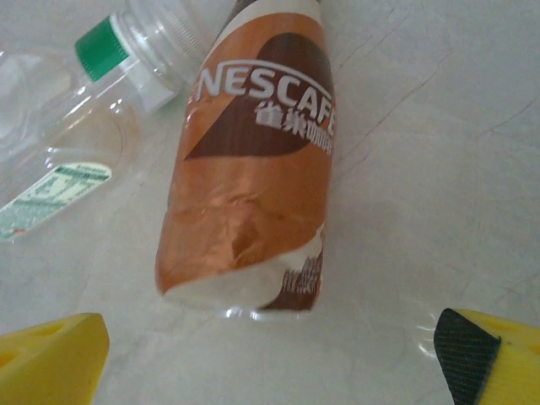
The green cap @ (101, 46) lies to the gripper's left.
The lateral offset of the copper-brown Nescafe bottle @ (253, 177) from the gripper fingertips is 0.5cm left.
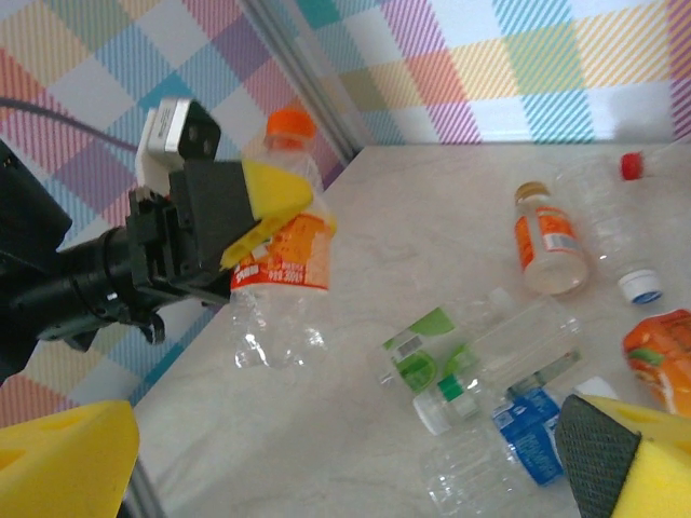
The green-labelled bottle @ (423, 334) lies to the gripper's right.
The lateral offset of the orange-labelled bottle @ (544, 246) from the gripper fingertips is 19.9cm right.
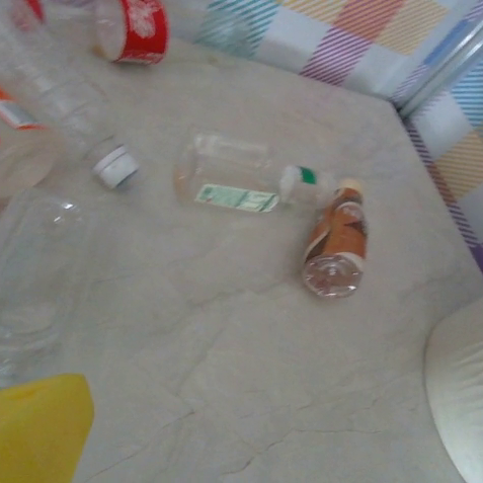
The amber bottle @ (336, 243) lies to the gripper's right.
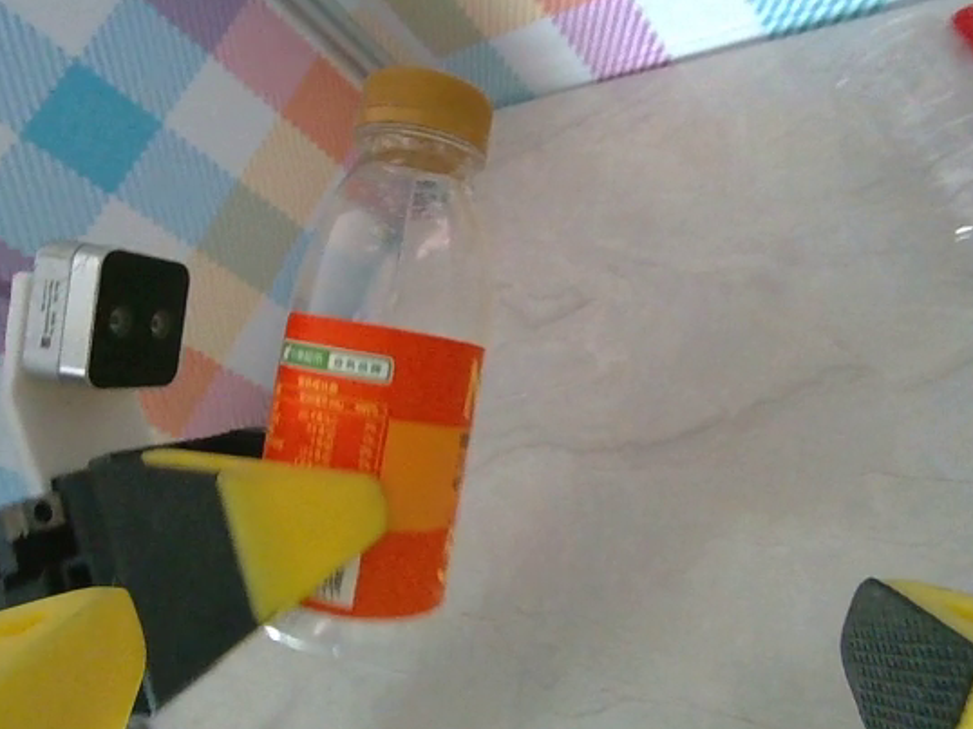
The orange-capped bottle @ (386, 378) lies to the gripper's left.
